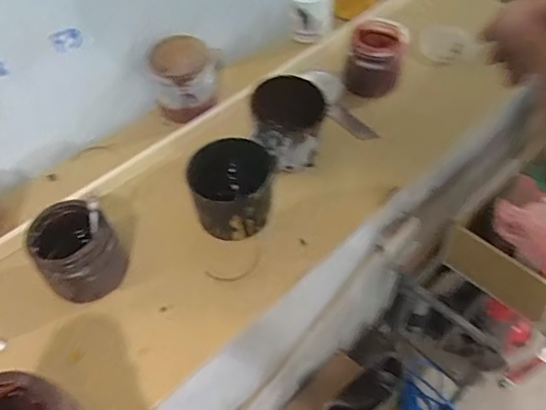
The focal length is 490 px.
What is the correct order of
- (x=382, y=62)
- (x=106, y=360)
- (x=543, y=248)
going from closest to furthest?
(x=106, y=360), (x=382, y=62), (x=543, y=248)

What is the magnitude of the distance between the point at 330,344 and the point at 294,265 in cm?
105.7

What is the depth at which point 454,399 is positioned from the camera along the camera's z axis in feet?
4.42

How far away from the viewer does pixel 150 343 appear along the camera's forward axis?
13.21 inches

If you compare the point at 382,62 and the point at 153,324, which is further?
the point at 382,62

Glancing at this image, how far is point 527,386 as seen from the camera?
1.49m

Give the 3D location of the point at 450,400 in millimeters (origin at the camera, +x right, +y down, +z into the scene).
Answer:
(494, 542, 1347)

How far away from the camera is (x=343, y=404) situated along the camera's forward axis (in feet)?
3.91

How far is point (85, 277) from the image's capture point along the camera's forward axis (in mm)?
330

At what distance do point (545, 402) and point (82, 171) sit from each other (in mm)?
1565

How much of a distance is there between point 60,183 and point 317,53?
275mm

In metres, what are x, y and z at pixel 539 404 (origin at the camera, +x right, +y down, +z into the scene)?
(0.808, 0.603, 1.468)

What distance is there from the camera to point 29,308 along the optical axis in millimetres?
350

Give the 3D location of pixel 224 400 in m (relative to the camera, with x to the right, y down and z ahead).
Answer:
(-0.110, 0.442, 1.100)

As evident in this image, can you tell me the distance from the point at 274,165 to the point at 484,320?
136.7cm

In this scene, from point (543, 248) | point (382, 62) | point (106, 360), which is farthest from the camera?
point (543, 248)

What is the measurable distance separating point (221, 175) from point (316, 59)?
17.5cm

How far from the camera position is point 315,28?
20.19 inches

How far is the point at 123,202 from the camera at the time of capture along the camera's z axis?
0.40m

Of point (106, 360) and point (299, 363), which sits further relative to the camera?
point (299, 363)

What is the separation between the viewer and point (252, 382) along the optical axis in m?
1.18

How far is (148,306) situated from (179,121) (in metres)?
0.19

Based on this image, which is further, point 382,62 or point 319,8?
point 319,8
